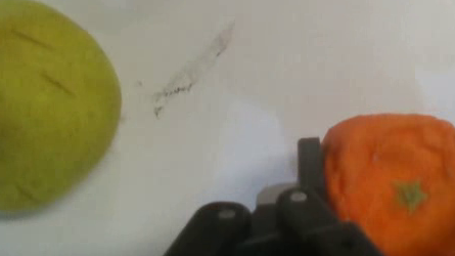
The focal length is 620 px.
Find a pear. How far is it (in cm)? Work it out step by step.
Position in the image: (40, 88)
Edges: (39, 3), (39, 207)
Size in pixels = 207 - 3 = 204 px
True size ≈ 7.1 cm
Distance from the camera = focal length · true size / size in pixels = 620 · 7.1 / 204 = 21.6 cm
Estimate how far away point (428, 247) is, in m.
0.15
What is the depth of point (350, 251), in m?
0.11
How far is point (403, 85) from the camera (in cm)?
26.9
